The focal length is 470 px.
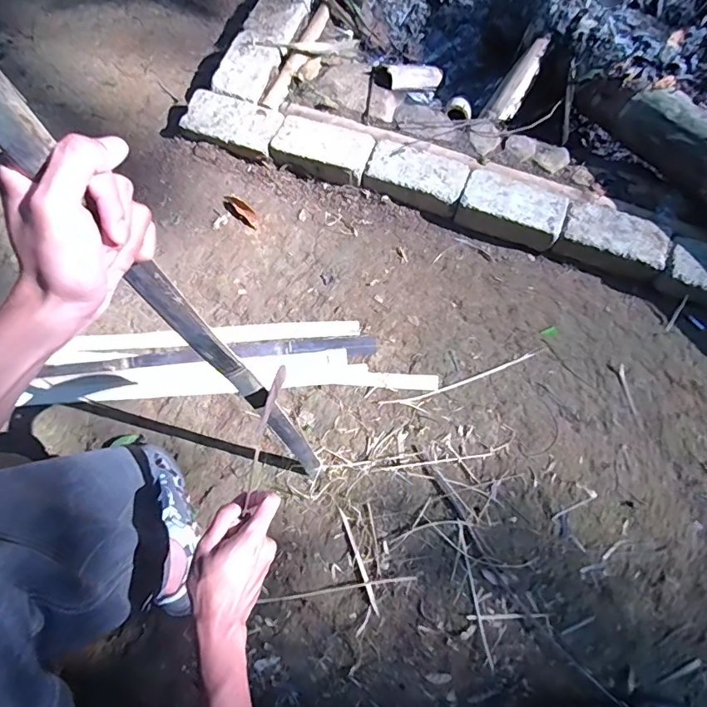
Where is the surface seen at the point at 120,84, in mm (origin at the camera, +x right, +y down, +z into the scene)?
(-563, -650, 1140)

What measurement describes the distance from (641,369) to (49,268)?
980mm

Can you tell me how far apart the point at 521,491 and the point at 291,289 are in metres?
0.58

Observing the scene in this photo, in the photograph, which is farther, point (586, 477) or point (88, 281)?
point (586, 477)

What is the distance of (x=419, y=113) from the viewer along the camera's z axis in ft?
3.49

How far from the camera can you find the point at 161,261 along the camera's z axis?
961 millimetres

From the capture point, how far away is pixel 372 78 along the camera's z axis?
108.6cm

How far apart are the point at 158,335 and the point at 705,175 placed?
1.09m

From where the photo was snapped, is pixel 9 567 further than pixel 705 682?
No

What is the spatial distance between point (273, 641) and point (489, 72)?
1.31m

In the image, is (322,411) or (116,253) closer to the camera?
(116,253)

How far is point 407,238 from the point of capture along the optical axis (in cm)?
100.9

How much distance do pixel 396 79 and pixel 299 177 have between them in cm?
33.0

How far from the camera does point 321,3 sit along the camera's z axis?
1.18 meters

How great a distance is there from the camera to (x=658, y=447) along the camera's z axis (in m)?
0.86

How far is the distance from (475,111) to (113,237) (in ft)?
3.69

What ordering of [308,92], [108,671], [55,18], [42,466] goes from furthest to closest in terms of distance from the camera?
[55,18], [308,92], [108,671], [42,466]

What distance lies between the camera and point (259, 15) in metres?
1.14

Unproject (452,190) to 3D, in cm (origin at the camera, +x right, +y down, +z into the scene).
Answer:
(20.3, -33.6, 97.2)

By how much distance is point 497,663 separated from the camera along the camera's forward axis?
0.71 m

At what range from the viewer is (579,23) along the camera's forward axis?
1.02 meters

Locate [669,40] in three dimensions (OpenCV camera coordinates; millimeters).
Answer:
(780, -772, 1163)

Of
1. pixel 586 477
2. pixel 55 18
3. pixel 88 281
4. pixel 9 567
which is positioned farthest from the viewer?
pixel 55 18
